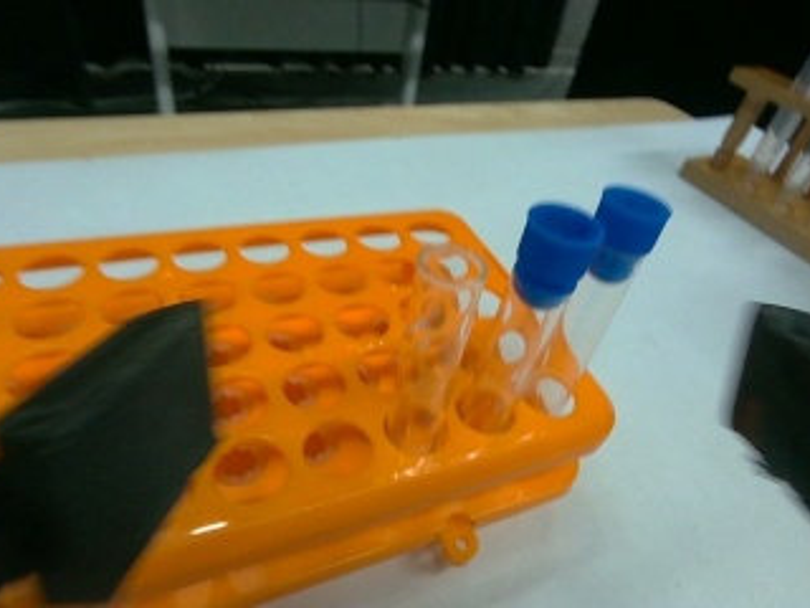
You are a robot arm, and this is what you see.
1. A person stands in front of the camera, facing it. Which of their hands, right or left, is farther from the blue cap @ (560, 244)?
Right.
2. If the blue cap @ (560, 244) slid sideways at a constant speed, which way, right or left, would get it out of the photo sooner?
Right.
